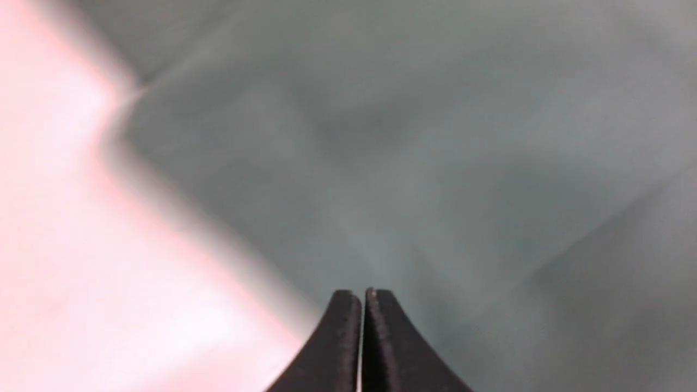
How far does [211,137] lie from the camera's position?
16.7 cm

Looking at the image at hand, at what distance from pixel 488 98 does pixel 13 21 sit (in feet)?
0.531

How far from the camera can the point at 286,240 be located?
0.560 feet

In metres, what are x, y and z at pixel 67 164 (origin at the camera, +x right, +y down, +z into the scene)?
(-0.101, -0.013, 0.176)

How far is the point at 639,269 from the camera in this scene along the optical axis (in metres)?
0.157

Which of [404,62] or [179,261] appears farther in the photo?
[179,261]

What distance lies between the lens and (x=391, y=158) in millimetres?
161

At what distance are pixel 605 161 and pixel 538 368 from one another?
0.072m

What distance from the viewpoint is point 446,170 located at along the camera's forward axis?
160 mm

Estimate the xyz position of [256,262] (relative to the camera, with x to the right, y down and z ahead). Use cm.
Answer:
(-3.3, 2.1, 17.4)

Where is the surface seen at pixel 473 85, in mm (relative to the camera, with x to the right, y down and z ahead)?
(38, -37, 154)

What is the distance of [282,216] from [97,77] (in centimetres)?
7.9

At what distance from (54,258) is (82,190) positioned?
0.029 meters

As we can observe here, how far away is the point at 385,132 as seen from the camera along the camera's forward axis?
160 millimetres

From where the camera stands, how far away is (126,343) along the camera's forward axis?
186 millimetres

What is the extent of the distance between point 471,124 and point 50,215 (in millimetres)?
153

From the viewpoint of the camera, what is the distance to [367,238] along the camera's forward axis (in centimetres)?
16.7

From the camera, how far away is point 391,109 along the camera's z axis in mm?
158

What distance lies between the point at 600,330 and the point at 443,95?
0.303 feet
